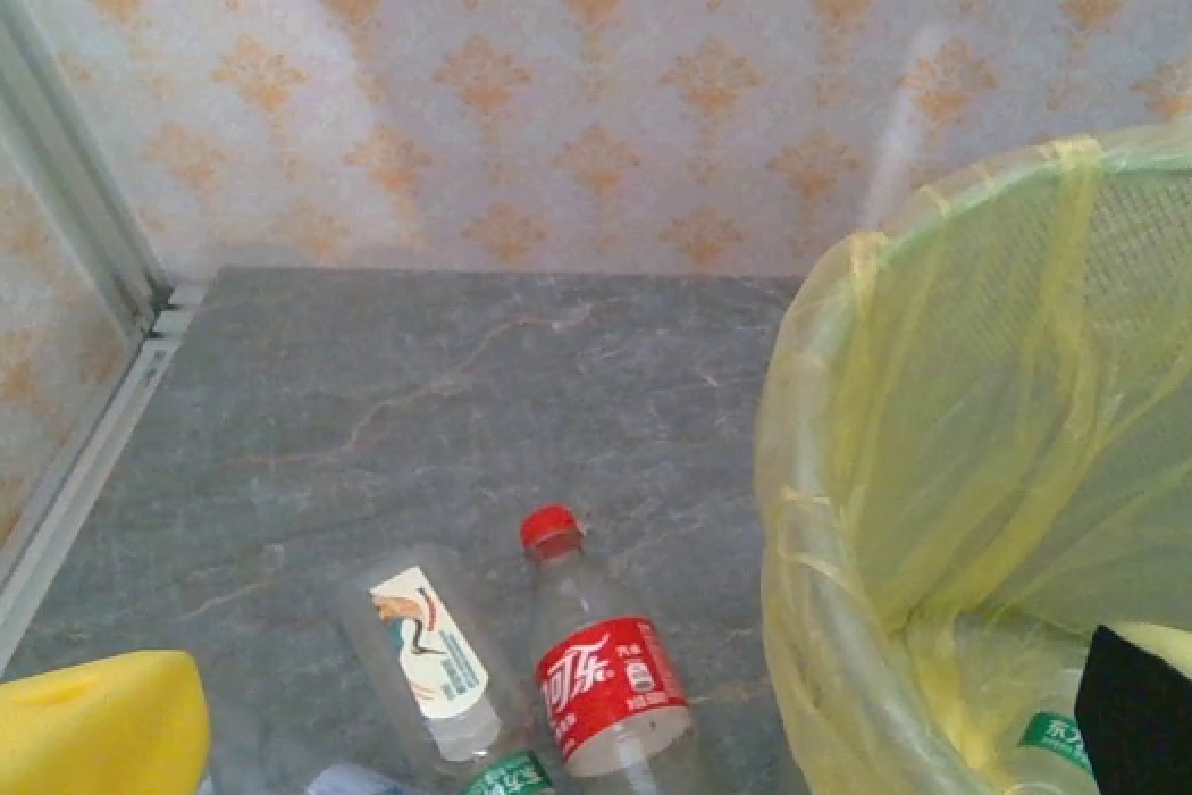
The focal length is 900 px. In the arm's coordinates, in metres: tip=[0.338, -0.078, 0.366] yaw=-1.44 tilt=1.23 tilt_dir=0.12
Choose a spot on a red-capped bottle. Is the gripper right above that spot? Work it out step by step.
Red-capped bottle: pixel (620, 716)
Going straight down, the gripper lands: below the picture
Error right in the picture: about -0.002 m
Error up in the picture: about 0.113 m
Picture right, in the arm's axes = (cos(yaw), sin(yaw)) = (cos(-1.44), sin(-1.44)) = (0.130, -0.991)
Picture up, in the arm's axes = (-sin(yaw), cos(yaw)) = (0.991, 0.130)
Move = error right * picture right + error up * picture up = -0.002 * (0.130, -0.991) + 0.113 * (0.991, 0.130) = (0.112, 0.017) m
Goal = tip + move = (0.338, -0.078) + (0.112, 0.017) = (0.450, -0.061) m
Length of the move = sqrt(0.112^2 + 0.017^2) = 0.113 m
Lined up (within 0.02 m)? 0.113 >= 0.02, so no
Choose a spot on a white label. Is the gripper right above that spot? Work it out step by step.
White label: pixel (443, 671)
Going straight down, the gripper lands: below the picture
Error right in the picture: about -0.082 m
Error up in the picture: about 0.134 m
Picture right, in the arm's axes = (cos(yaw), sin(yaw)) = (cos(-1.44), sin(-1.44)) = (0.130, -0.991)
Picture up, in the arm's axes = (-sin(yaw), cos(yaw)) = (0.991, 0.130)
Move = error right * picture right + error up * picture up = -0.082 * (0.130, -0.991) + 0.134 * (0.991, 0.130) = (0.122, 0.099) m
Goal = tip + move = (0.338, -0.078) + (0.122, 0.099) = (0.460, 0.021) m
Length of the move = sqrt(0.122^2 + 0.099^2) = 0.157 m
Lined up (within 0.02 m)? 0.157 >= 0.02, so no
